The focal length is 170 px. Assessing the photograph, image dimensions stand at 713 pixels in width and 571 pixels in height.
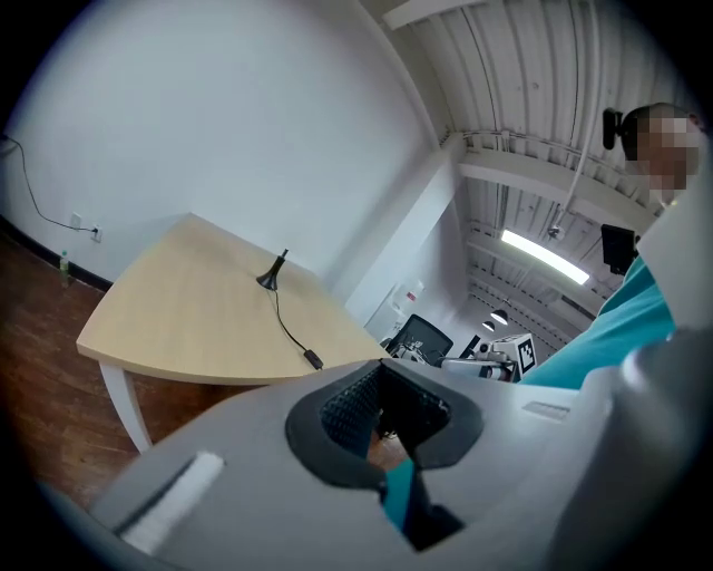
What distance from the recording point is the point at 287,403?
0.061m

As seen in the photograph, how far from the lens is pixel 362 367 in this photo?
0.096m

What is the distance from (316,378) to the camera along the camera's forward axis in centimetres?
8.4

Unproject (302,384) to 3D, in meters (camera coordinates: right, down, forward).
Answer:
(-0.030, 0.055, 0.077)

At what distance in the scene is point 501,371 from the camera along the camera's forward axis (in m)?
0.196

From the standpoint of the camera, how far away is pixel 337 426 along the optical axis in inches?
2.54

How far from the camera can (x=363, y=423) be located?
0.268 feet

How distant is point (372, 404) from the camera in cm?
9.0

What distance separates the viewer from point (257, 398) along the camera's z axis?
6.2 centimetres

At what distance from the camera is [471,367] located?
0.698 ft

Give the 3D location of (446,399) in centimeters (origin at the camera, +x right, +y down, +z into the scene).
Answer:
(3.6, 5.0, 5.6)

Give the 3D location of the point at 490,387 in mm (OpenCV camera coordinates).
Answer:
(61, 51, 59)
